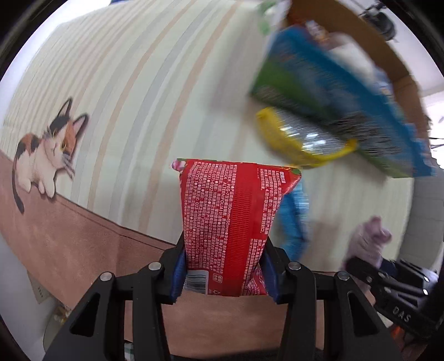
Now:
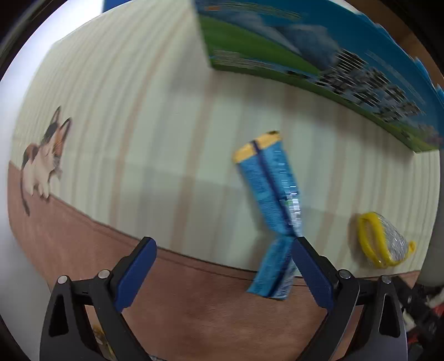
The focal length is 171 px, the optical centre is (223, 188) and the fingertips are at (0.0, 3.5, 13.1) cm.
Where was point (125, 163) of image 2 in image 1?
[162, 174]
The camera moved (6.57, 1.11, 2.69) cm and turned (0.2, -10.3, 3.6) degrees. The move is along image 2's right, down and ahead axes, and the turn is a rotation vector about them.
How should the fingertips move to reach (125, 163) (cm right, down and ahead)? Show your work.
In image 1: (162, 174)
Lens distortion: too large to triangulate
Estimated depth: about 14.6 cm
Right of the camera: about -9.5 cm
Down from the camera: about -2.4 cm
From the fingertips = (right, down, depth) - fingertips = (-9.5, -2.4, 14.6) - (0.0, 3.5, 13.1) = (-9.5, -5.9, 1.5) cm
Between the fingers? no
